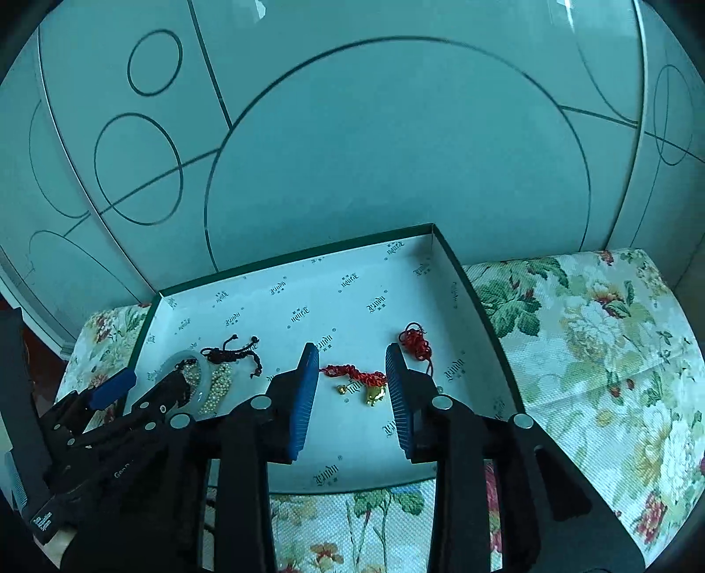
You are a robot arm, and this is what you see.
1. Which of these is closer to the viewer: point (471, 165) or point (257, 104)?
point (257, 104)
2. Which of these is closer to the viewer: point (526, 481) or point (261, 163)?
point (526, 481)
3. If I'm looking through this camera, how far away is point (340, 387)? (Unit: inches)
7.6 inches
